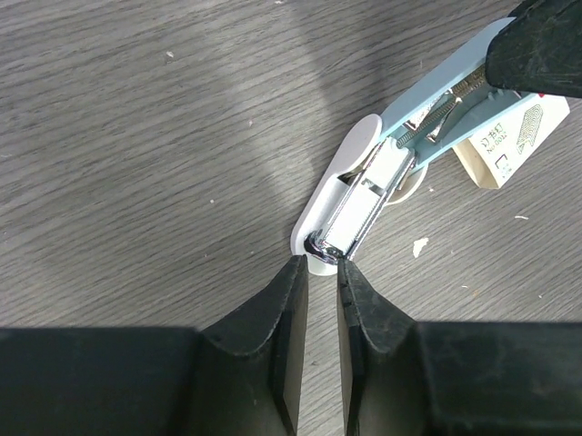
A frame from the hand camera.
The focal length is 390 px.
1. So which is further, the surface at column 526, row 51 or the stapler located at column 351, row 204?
stapler located at column 351, row 204
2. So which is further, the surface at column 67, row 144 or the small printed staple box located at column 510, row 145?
small printed staple box located at column 510, row 145
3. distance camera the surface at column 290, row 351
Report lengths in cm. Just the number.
8.7
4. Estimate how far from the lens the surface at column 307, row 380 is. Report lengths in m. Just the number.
0.176
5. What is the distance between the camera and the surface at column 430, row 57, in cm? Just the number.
16.7
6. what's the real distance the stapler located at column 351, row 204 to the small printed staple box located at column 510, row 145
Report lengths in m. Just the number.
0.081
